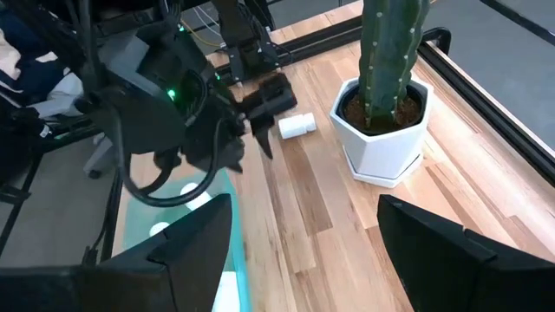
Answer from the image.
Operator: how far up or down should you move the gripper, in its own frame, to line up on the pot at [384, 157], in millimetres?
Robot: In the gripper frame, the vertical correction needed to align with the pot at [384, 157] is 84 millimetres down.
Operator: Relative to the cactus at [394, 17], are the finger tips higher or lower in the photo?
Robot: The finger tips are lower in the photo.
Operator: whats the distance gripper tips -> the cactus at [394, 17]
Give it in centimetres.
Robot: About 24.9 centimetres straight-line.
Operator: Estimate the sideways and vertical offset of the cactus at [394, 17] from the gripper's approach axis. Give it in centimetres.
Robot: It's 9.9 centimetres to the right and 8.8 centimetres up.
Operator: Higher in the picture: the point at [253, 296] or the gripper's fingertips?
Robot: In the picture, the gripper's fingertips appear higher than the point at [253, 296].
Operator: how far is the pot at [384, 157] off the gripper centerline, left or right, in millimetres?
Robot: Just about 133 millimetres to the right.
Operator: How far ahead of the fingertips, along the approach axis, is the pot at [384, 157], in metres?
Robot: About 0.275 metres.
